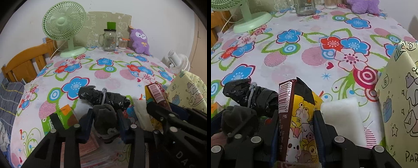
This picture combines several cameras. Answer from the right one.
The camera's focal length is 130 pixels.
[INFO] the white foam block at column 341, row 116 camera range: 0.156 m
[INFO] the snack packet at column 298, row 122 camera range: 0.101 m
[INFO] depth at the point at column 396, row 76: 0.126 m
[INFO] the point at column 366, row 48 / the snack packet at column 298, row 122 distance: 0.248 m
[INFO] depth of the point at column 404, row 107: 0.104 m
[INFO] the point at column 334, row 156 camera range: 0.071 m
